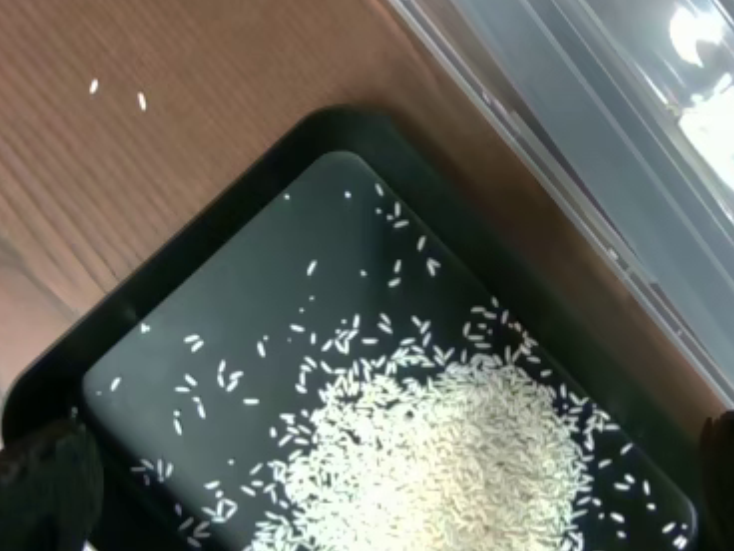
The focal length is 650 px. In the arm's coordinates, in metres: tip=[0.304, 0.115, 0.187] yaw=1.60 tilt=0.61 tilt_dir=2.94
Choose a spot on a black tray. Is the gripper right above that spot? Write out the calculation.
Black tray: pixel (136, 540)
Spot straight below the gripper: (321, 355)
Gap right in the image ~ -0.073 m
Gap up in the image ~ -0.076 m
Image right, in the arm's axes = (cos(yaw), sin(yaw)) = (cos(1.60), sin(1.60)) = (-0.029, 1.000)
Image up, in the arm's axes = (-sin(yaw), cos(yaw)) = (-1.000, -0.029)
Move = gap right * image right + gap up * image up = -0.073 * (-0.029, 1.000) + (-0.076) * (-1.000, -0.029) = (0.078, -0.071) m
Goal = tip + move = (0.304, 0.115) + (0.078, -0.071) = (0.382, 0.044) m
Length of the move = sqrt(0.078**2 + (-0.071)**2) = 0.105 m
Lined up (within 0.02 m)? 0.105 >= 0.02, so no
